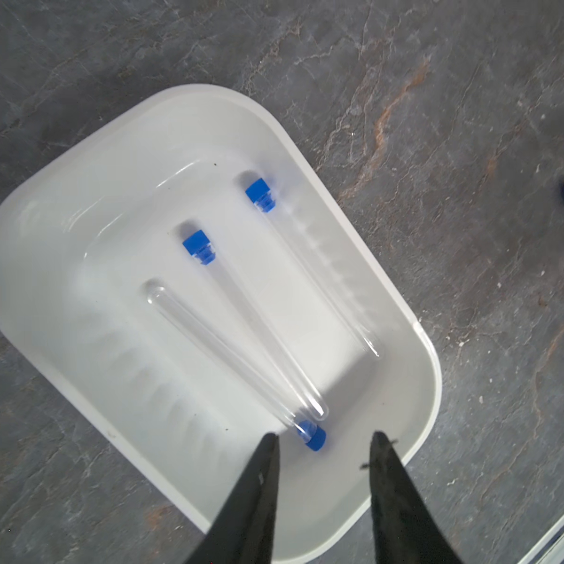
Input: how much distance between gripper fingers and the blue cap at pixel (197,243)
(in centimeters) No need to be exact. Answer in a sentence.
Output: The distance separating the blue cap at pixel (197,243) from the fingertips is 16 cm.
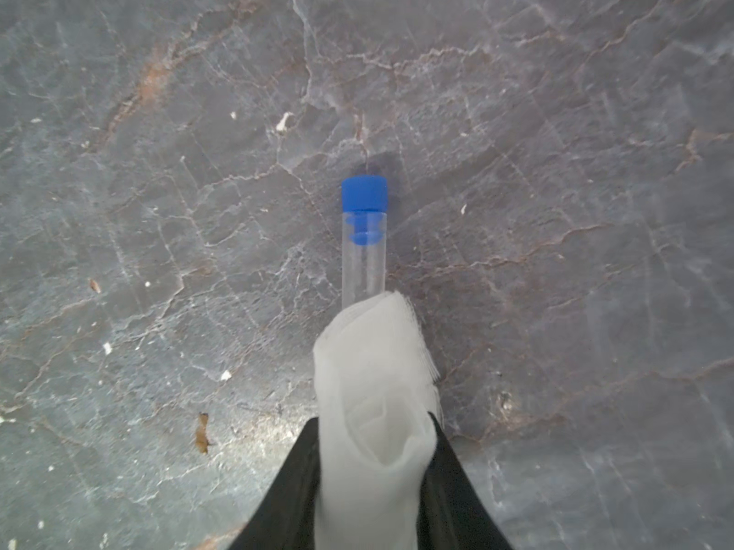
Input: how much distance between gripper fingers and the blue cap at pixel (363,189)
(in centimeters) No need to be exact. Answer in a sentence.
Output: The distance separating the blue cap at pixel (363,189) from the fingertips is 8 cm.
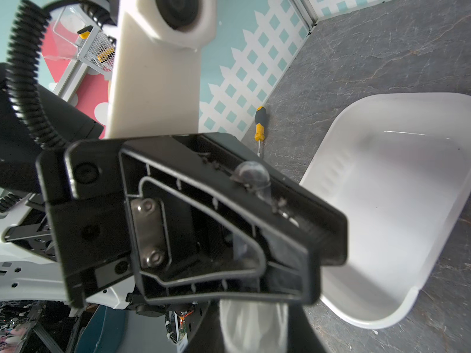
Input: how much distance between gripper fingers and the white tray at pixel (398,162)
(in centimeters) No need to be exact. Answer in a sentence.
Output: The distance separating the white tray at pixel (398,162) from the fingertips is 28 cm.
